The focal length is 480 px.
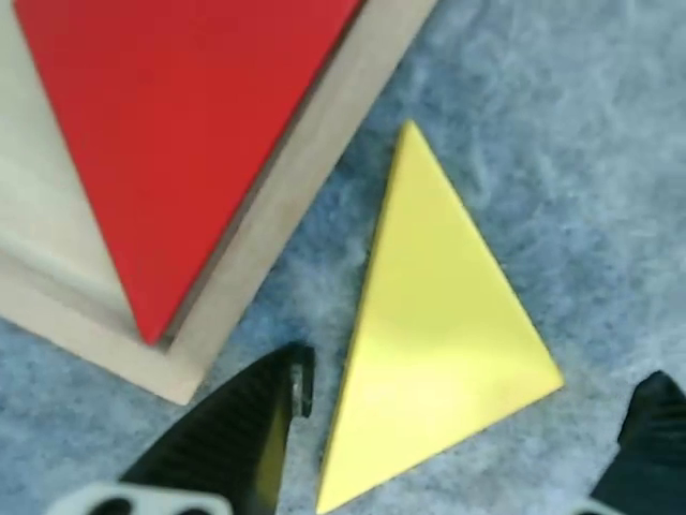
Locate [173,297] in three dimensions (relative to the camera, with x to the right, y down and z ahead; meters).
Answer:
(-0.035, 0.008, 0.092)

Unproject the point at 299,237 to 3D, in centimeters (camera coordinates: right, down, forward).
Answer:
(-1.1, -0.4, 9.8)

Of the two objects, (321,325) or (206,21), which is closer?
(206,21)

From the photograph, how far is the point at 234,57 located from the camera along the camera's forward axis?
77 millimetres

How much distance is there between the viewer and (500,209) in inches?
3.82

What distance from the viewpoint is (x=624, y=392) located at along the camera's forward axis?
11.3 cm

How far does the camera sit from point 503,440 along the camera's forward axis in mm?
117

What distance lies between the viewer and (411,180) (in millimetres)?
91

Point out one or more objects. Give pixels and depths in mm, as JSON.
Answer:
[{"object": "yellow triangle", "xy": [438, 334], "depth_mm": 102}]

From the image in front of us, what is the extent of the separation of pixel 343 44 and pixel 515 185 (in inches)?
1.67

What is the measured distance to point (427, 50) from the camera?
0.283ft

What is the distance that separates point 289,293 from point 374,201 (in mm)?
27

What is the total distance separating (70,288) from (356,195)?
6.1 centimetres

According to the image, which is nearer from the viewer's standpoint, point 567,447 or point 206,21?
point 206,21

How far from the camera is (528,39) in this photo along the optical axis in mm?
86

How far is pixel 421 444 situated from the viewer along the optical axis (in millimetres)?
111

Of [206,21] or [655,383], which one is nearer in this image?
[206,21]

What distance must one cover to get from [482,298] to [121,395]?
82mm
